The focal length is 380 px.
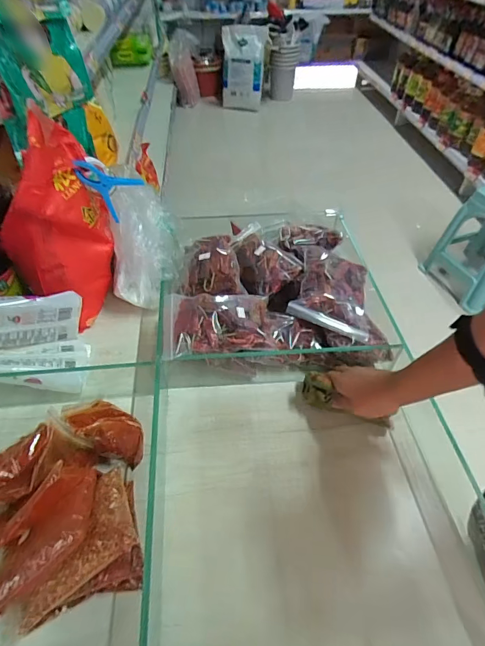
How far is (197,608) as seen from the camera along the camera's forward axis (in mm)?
442

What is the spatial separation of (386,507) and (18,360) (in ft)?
1.933

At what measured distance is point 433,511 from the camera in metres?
0.512

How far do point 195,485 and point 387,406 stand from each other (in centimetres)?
28.4

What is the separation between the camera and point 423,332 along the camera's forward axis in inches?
93.97

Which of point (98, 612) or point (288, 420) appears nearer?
point (98, 612)

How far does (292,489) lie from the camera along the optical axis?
21.04 inches

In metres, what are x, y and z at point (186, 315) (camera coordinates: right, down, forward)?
(-0.088, -0.012, 0.604)

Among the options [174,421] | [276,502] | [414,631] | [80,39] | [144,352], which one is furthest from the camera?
[80,39]

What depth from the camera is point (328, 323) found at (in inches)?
24.41

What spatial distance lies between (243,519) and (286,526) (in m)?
0.058

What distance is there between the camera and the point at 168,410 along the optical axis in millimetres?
617

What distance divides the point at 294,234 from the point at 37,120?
0.511 m

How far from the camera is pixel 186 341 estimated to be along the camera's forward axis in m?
0.583

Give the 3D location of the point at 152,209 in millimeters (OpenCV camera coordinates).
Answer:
(-185, -233, 784)

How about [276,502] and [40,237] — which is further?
[40,237]

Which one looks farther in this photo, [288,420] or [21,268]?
[21,268]

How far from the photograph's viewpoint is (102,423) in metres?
0.512

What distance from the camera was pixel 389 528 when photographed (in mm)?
498

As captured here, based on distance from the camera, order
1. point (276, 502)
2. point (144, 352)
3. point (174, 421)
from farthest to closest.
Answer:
point (144, 352) > point (174, 421) > point (276, 502)

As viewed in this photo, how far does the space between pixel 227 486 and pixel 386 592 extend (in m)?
0.227

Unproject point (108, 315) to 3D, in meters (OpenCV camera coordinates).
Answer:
(-0.268, -0.016, 0.762)

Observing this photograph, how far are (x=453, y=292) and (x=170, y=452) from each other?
1.882 metres
